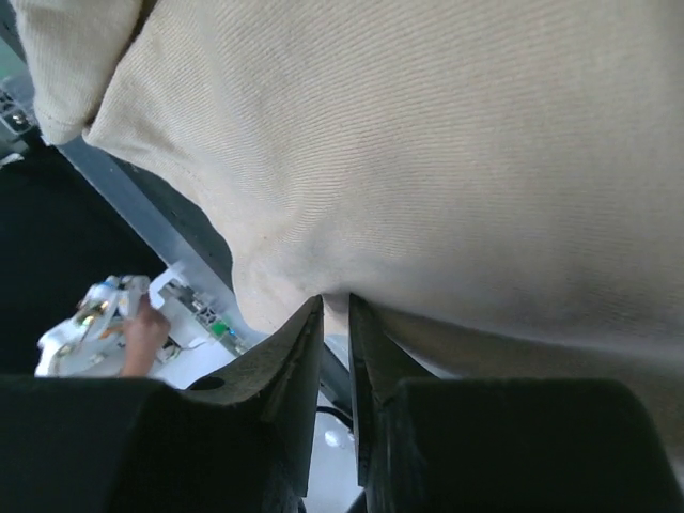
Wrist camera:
Prompt: How far into the scene is the tan t-shirt at pixel (428, 161), counting from the camera?
Response: 7.8 centimeters

Prompt: delta depth pixel (483, 203) vs pixel (449, 461)?
Response: 4.6 centimeters

Prompt: Judge whether pixel (394, 28) lies more than 4.9 centimeters away from the camera.
Response: Yes

